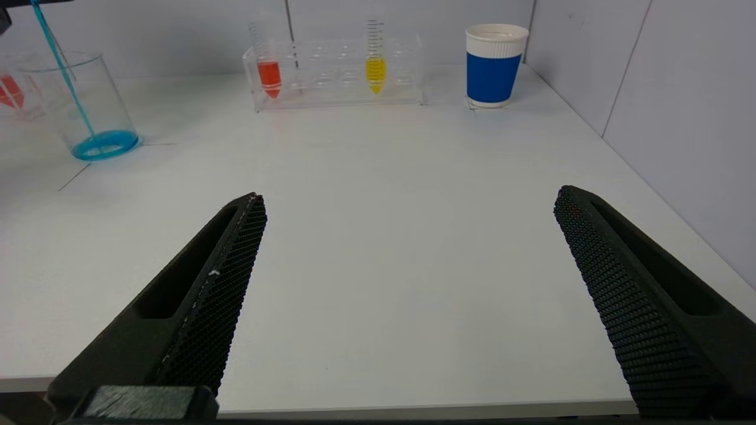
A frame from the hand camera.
Any idea how far the blue cup located at (497, 40) is from the red-filled test tube located at (269, 69)?
Around 11.6 inches, point to point.

What would the blue cup measure tip to tip?
Roughly 4.2 inches.

